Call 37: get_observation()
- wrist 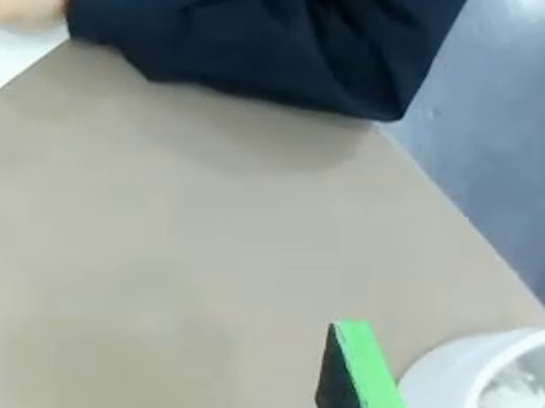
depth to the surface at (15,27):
575mm
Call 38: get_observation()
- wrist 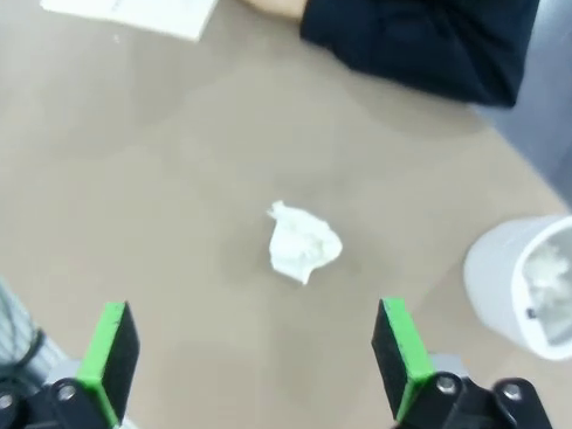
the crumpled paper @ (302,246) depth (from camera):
477mm
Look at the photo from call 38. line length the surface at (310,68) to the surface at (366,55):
77mm
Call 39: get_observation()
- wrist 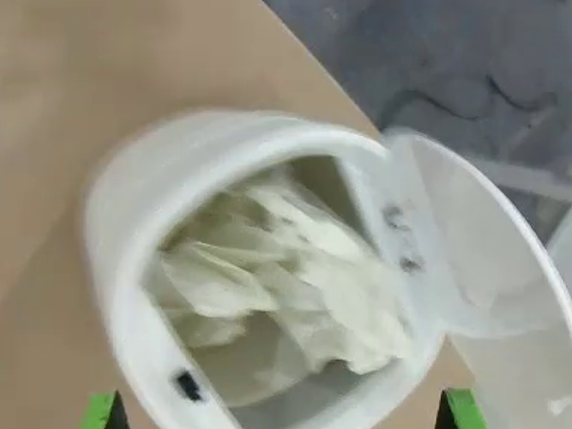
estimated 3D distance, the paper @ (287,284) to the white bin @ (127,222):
68mm
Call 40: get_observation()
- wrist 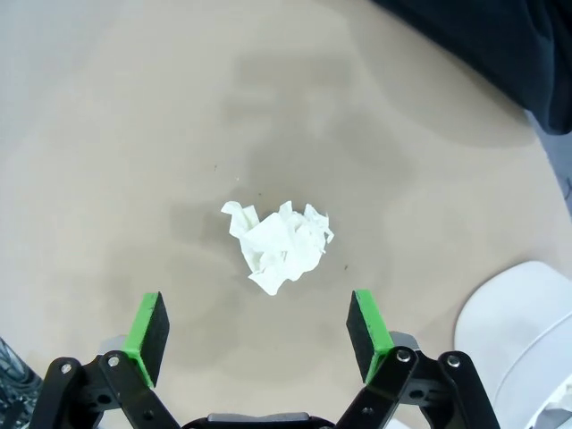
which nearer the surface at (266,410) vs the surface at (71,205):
the surface at (71,205)
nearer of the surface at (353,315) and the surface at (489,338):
the surface at (353,315)
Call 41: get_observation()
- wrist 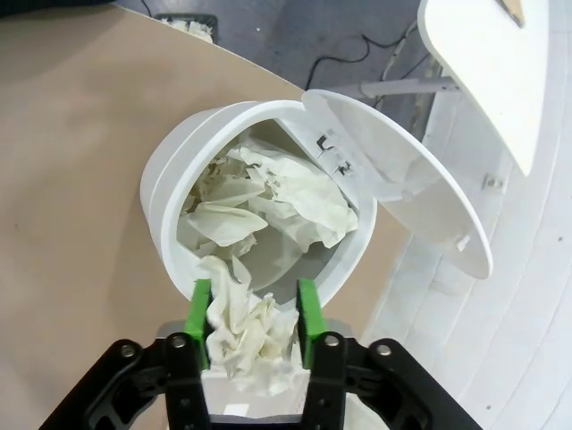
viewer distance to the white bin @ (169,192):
154mm
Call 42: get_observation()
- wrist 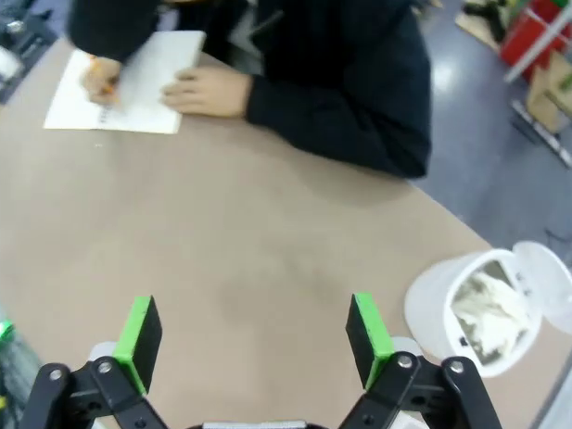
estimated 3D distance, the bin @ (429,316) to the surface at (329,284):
146mm
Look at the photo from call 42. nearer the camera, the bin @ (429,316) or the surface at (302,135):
the bin @ (429,316)
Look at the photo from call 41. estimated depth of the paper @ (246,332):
130mm
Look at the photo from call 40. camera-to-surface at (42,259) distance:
247mm
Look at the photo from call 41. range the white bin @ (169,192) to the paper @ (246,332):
76mm
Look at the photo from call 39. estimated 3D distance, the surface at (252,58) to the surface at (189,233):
132mm
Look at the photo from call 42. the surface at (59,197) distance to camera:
478mm
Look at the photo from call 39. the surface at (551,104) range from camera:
1701mm
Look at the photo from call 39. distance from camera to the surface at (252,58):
308mm
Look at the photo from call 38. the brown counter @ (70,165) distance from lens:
507mm
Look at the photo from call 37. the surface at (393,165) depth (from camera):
620mm
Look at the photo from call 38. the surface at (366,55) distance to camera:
451mm
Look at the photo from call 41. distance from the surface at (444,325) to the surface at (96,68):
1499mm
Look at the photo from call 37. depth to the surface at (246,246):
580mm
